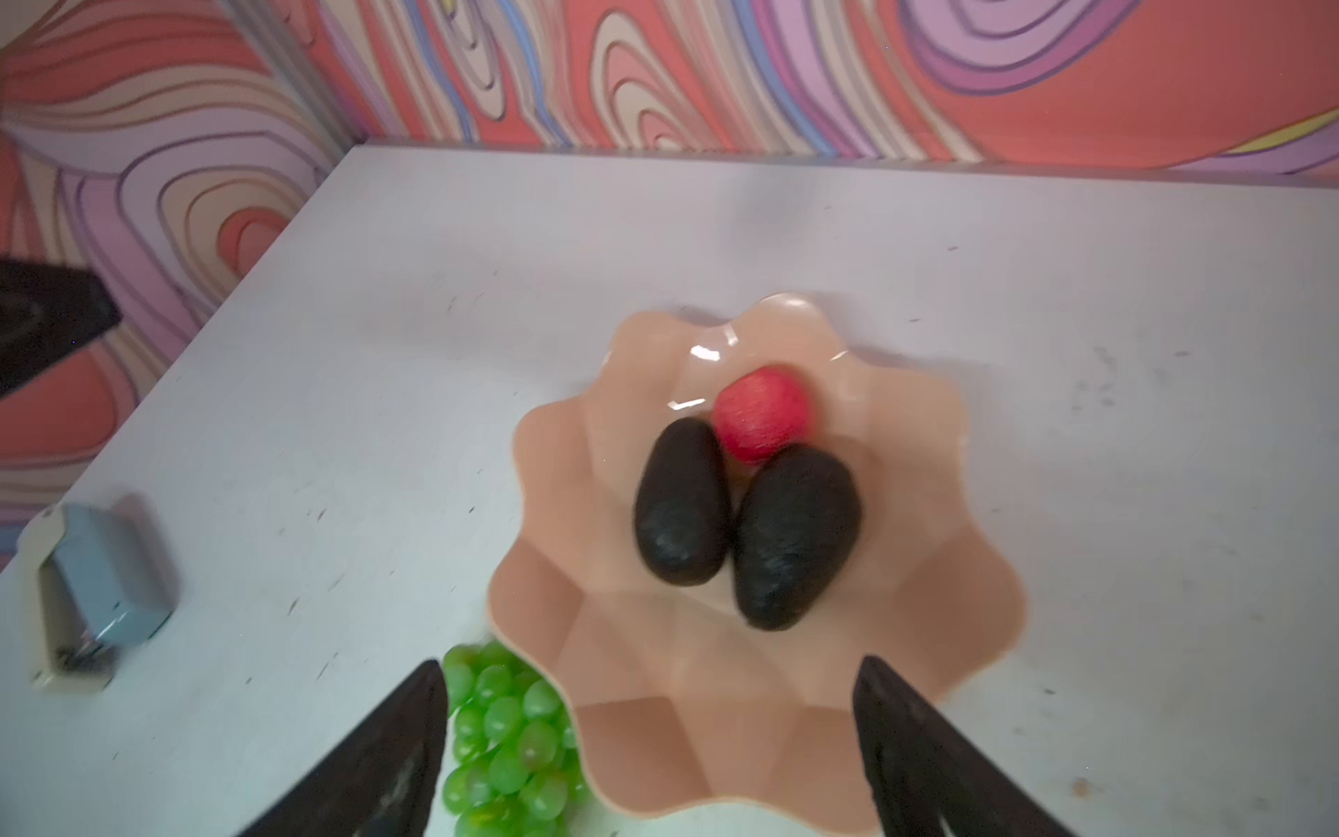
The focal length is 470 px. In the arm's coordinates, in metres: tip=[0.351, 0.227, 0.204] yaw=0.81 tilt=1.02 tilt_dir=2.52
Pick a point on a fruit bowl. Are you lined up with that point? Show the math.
Fruit bowl: pixel (708, 704)
Where the gripper would land if lowered straight down: (713, 700)
Gap right in the picture ≈ -0.002 m
Gap up in the picture ≈ -0.001 m
Picture right, in the arm's axes = (cos(yaw), sin(yaw)) = (cos(0.81), sin(0.81)) = (0.689, 0.724)
Picture up, in the arm's axes = (-sin(yaw), cos(yaw)) = (-0.724, 0.689)
Move = gap right · picture right + gap up · picture up = -0.002 · (0.689, 0.724) + (-0.001) · (-0.724, 0.689) = (-0.001, -0.002) m
Goal = tip + move = (0.351, 0.227) + (-0.001, -0.002) = (0.350, 0.225) m
Length of the move = √((-0.001)² + (-0.002)²) = 0.002 m
Lined up (within 0.02 m)? 0.002 < 0.02, so yes
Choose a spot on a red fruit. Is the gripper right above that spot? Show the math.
Red fruit: pixel (764, 411)
Where the gripper would land if lowered straight down: (713, 700)
Gap right in the picture ≈ 0.042 m
Gap up in the picture ≈ 0.126 m
Picture right, in the arm's axes = (cos(yaw), sin(yaw)) = (cos(0.81), sin(0.81)) = (0.689, 0.724)
Picture up, in the arm's axes = (-sin(yaw), cos(yaw)) = (-0.724, 0.689)
Move = gap right · picture right + gap up · picture up = 0.042 · (0.689, 0.724) + 0.126 · (-0.724, 0.689) = (-0.062, 0.117) m
Goal = tip + move = (0.351, 0.227) + (-0.062, 0.117) = (0.289, 0.344) m
Length of the move = √((-0.062)² + 0.117²) = 0.132 m
Lined up (within 0.02 m)? 0.132 ≥ 0.02, so no
